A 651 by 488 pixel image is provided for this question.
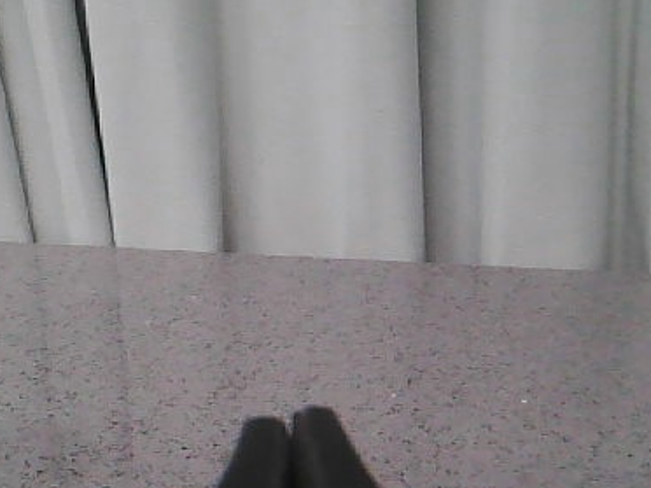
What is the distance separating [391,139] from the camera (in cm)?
65.3

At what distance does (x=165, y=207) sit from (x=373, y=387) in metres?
0.280

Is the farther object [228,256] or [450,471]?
[228,256]

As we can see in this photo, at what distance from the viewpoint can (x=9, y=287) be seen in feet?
2.120

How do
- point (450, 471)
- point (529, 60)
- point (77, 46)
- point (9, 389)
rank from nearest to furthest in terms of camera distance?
1. point (450, 471)
2. point (9, 389)
3. point (529, 60)
4. point (77, 46)

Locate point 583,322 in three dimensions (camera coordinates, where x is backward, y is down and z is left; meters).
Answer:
(-0.580, 0.052, -0.172)

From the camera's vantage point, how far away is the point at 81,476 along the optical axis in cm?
42.8

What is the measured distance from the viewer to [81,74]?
2.234 ft

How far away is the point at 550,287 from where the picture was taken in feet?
2.083

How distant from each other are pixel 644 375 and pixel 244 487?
0.470m

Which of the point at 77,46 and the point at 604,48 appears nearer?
the point at 604,48

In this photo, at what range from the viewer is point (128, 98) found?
67.4 cm

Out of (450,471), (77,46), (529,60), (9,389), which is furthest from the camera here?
(77,46)

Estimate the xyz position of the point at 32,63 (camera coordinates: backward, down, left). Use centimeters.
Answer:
(-69.2, -14.7, 23.9)

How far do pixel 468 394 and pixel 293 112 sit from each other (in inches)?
11.14

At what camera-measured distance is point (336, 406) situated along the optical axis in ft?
1.594

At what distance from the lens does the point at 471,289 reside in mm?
634

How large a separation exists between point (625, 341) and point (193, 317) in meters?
0.286

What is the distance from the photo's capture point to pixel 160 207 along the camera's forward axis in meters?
0.704

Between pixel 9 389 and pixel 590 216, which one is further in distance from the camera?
pixel 590 216

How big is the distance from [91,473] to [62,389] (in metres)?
0.090

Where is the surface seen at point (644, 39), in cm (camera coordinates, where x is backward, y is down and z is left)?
(-62.3, -14.6, -22.7)

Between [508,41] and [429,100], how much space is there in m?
0.072
